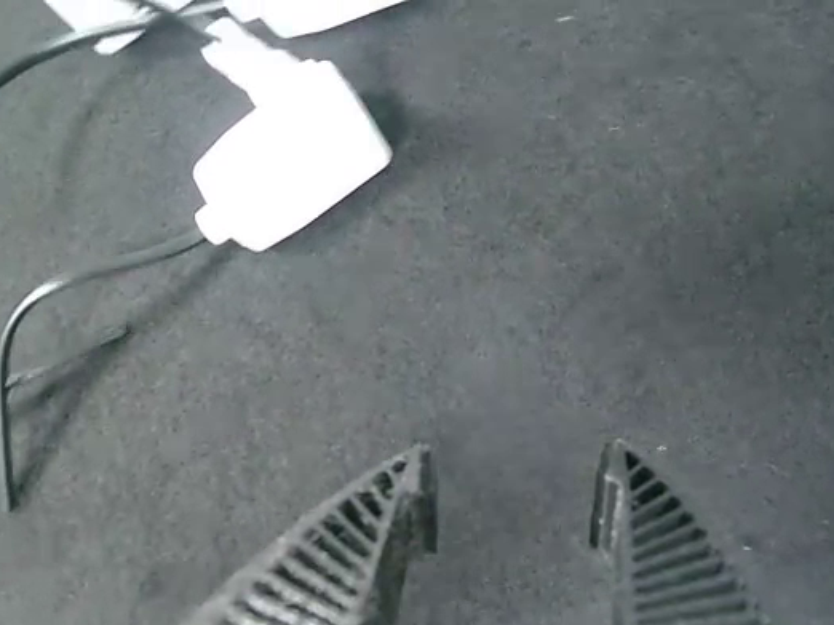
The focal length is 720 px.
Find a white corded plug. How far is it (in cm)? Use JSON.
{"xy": [310, 144], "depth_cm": 20.0}
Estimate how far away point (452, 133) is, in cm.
20.4
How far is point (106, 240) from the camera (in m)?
0.236
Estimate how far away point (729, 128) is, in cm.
18.3
